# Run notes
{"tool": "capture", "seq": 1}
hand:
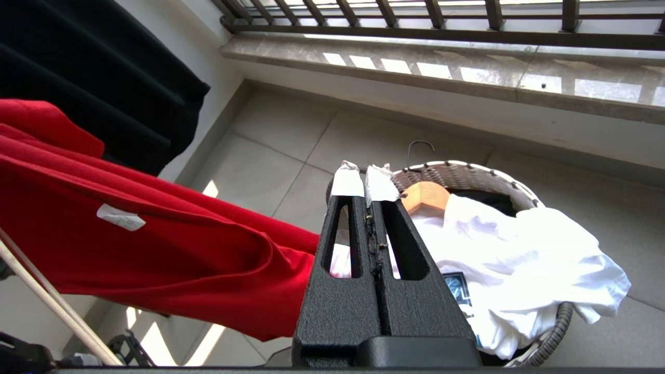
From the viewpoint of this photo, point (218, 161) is 1.5 m away.
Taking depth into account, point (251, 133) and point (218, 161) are 0.2 m apart.
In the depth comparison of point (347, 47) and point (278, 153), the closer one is point (347, 47).
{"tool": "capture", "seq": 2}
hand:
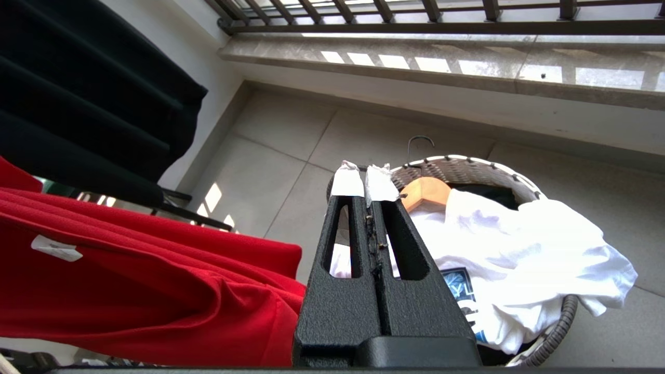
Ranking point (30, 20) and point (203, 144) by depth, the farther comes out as point (203, 144).
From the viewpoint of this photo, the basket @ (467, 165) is 0.6 m away.
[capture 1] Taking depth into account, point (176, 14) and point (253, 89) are 0.5 m apart.
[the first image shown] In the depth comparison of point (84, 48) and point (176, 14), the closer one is point (84, 48).
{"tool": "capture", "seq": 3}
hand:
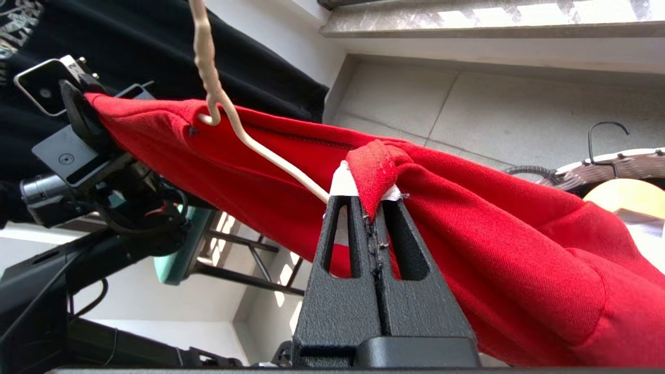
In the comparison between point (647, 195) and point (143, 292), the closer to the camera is point (647, 195).
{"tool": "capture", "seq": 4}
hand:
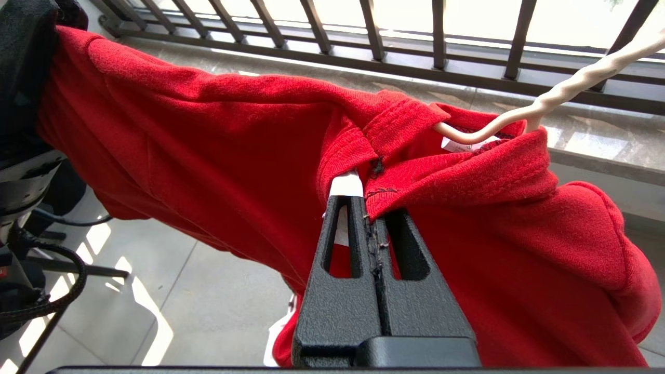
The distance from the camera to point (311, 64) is 0.8 m.
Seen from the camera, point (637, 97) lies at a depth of 0.5 m.
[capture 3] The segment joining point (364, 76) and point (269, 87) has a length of 0.9 m.
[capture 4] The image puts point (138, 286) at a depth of 1.1 m.
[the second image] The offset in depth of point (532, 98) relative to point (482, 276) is 0.2 m.
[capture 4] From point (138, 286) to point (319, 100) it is 1.2 m.
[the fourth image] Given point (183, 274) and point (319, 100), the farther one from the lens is point (183, 274).
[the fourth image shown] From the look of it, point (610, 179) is 0.6 m from the camera.
